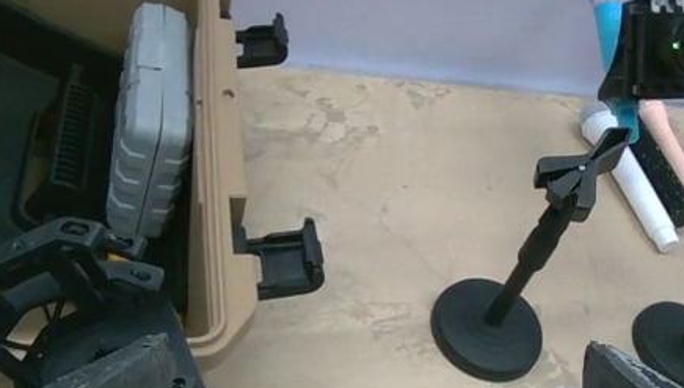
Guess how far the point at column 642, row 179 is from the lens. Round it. 80 centimetres
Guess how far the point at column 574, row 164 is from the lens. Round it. 47 centimetres
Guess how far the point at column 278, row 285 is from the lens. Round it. 46 centimetres
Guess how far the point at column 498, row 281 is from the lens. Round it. 66 centimetres
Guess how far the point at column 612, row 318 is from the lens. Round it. 67 centimetres
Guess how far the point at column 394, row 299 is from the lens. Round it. 64 centimetres
